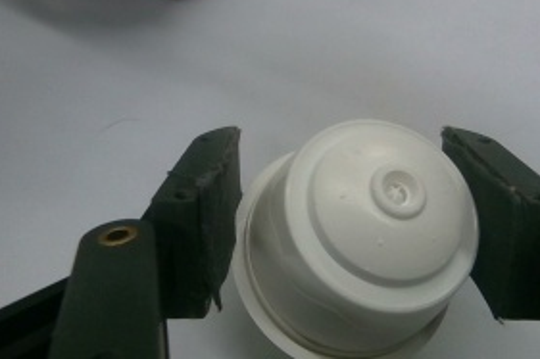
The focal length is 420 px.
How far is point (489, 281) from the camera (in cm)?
7.8
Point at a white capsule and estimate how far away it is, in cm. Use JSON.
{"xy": [360, 229], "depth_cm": 7.1}
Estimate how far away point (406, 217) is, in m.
0.073
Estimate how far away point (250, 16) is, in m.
0.171
